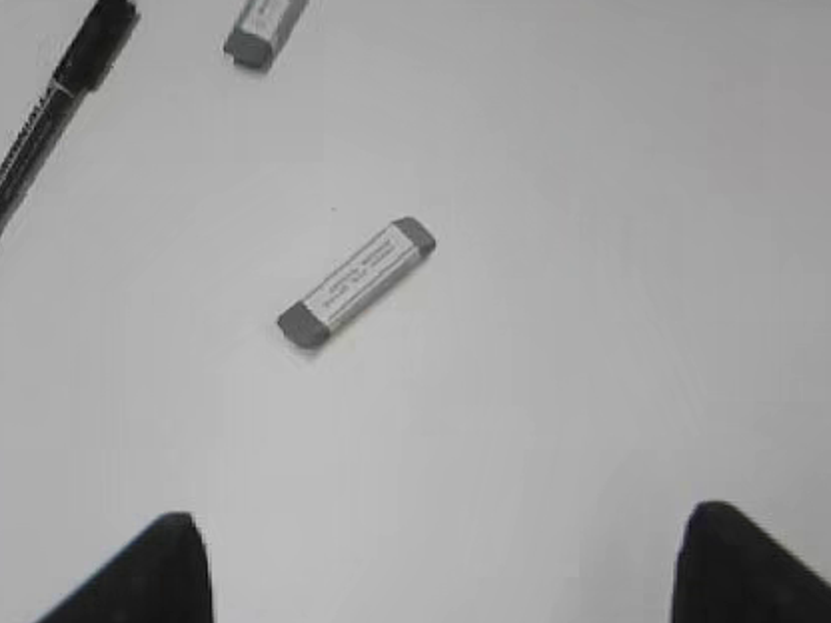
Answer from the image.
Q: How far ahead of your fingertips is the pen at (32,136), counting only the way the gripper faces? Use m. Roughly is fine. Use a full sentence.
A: The fingertips would draw level with the pen at (32,136) after a forward move of 0.28 metres.
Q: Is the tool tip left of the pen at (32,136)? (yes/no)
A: No.
